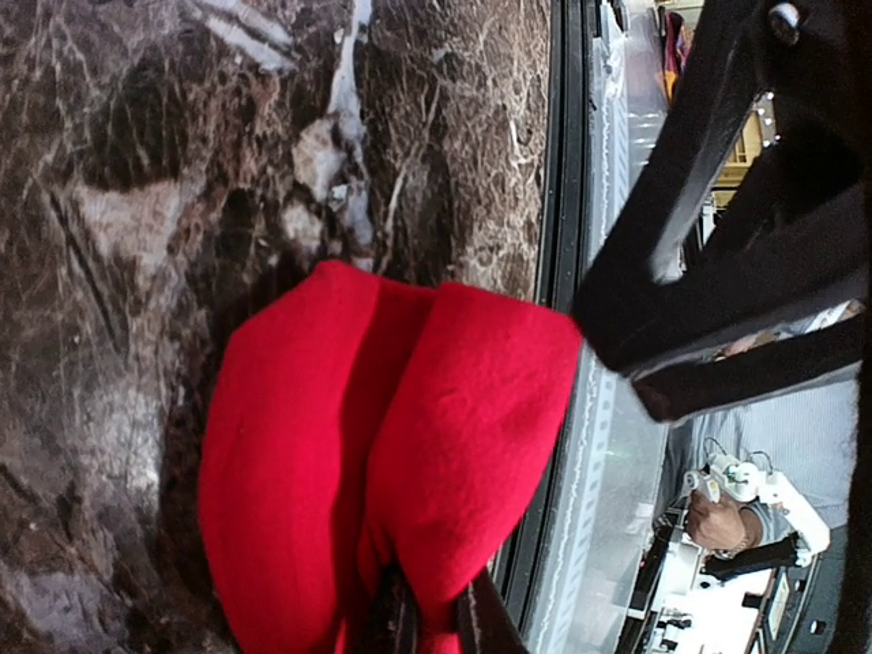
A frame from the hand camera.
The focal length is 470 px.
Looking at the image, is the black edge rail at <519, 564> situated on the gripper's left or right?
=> right
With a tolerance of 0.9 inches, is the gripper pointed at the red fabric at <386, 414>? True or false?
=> false
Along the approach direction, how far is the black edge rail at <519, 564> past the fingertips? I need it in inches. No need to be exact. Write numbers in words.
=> two inches
